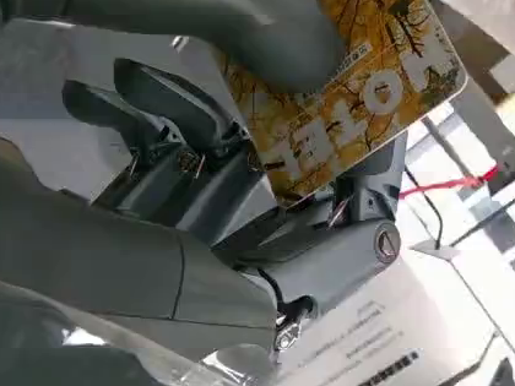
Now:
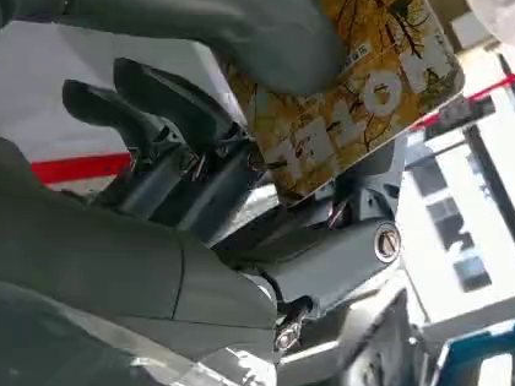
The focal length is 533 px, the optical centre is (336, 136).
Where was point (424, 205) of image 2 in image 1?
[506, 261]
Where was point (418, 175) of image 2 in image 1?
[491, 230]
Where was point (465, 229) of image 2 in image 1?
out of view
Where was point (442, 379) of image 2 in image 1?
out of view
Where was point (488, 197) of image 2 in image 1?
out of view
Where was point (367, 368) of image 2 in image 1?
out of view
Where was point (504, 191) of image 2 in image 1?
out of view
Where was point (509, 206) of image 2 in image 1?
out of view
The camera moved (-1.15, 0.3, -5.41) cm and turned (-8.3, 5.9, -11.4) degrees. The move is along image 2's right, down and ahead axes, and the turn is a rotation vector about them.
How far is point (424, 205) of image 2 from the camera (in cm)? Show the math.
Same point in image 1: (506, 261)
Lens distortion: small
With the camera's turn undone = (506, 261) rotated by (8.3, -5.9, 11.4) degrees = (425, 204)
Disparity in x = 425 - 424 = 1 px, too small to triangulate
Depth by eye ≈ 516.2 cm
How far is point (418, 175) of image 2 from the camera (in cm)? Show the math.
Same point in image 1: (491, 230)
Lens distortion: small
With the camera's turn undone = (491, 230) rotated by (8.3, -5.9, 11.4) degrees = (418, 173)
Disparity in y = 173 - 175 = -2 px, too small to triangulate
Depth by eye ≈ 519.6 cm
